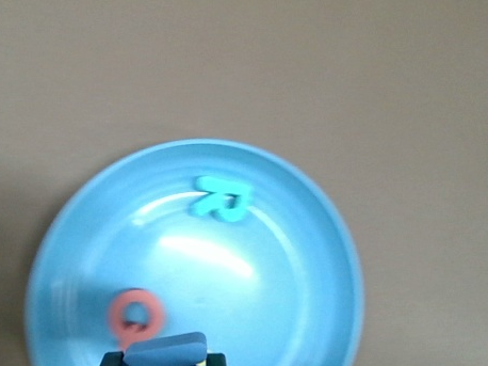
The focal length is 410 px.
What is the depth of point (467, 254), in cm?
30.3
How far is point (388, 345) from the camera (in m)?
0.291
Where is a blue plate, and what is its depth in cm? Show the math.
Position in the image: (257, 272)
Edges: (35, 262), (361, 289)
Apparent size = √((361 - 35)² + (289 - 262)²) = 327 px
Physical size ≈ 19.3 cm
Distance from the camera = focal length × physical size / apparent size = 410 × 19.3 / 327 = 24.2 cm
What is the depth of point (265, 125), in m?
0.269
